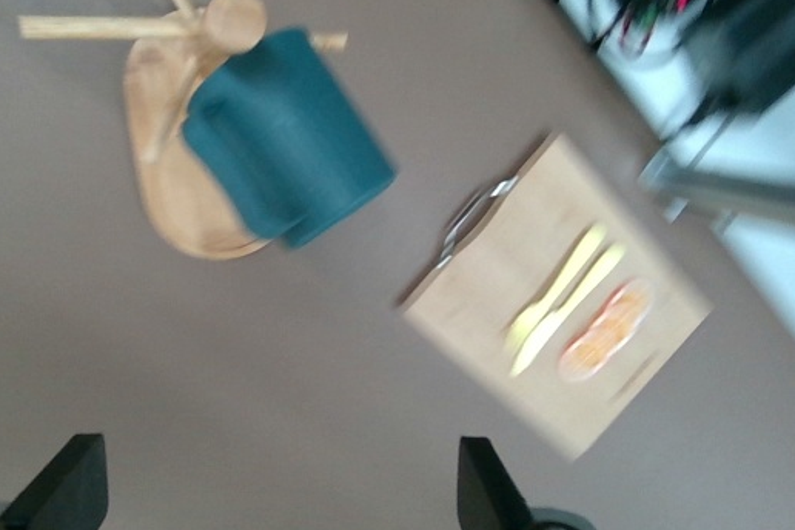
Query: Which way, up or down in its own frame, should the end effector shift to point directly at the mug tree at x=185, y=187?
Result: up
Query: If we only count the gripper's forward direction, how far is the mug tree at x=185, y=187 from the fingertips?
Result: 372 millimeters
